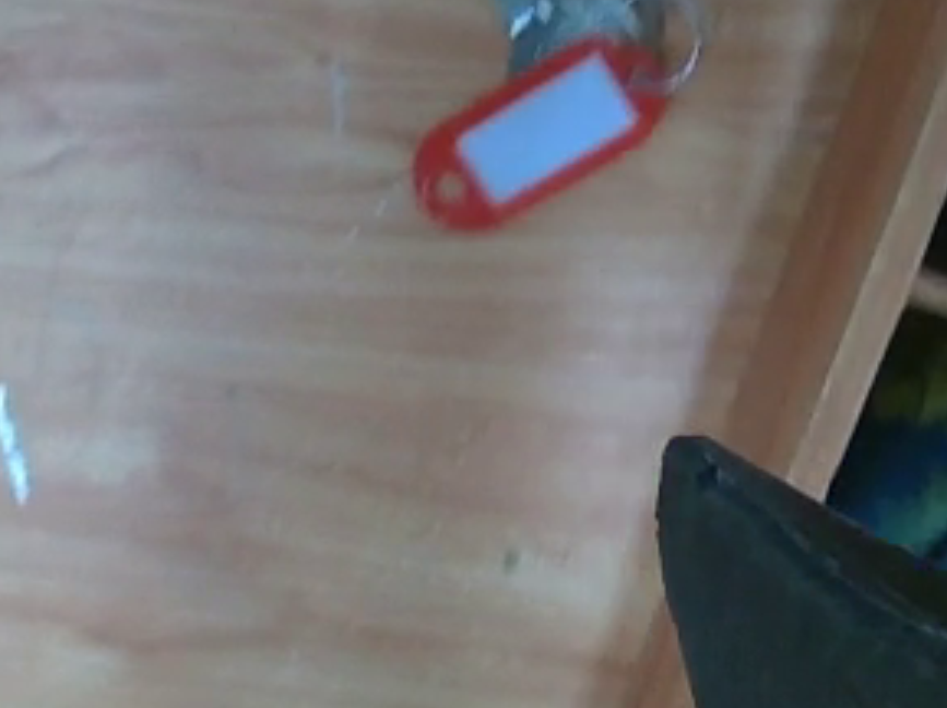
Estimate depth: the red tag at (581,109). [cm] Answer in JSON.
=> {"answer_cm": 22.7}
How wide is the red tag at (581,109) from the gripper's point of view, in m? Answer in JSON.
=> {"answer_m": 0.021}
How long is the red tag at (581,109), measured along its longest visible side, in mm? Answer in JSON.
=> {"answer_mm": 49}
